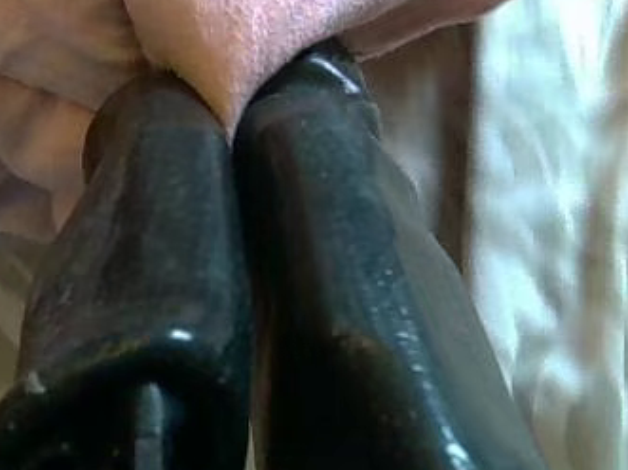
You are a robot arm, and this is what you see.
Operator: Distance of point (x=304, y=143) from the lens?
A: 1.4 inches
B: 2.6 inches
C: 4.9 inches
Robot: B
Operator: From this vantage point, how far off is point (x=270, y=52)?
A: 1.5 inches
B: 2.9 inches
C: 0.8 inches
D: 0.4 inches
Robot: B
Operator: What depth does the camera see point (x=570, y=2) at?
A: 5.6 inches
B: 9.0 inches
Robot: B
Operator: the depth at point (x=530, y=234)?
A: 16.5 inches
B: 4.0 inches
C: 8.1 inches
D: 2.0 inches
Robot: C
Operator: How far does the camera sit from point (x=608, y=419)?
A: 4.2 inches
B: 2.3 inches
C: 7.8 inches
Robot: C
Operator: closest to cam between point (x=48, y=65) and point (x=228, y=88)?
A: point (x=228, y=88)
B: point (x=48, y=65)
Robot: A
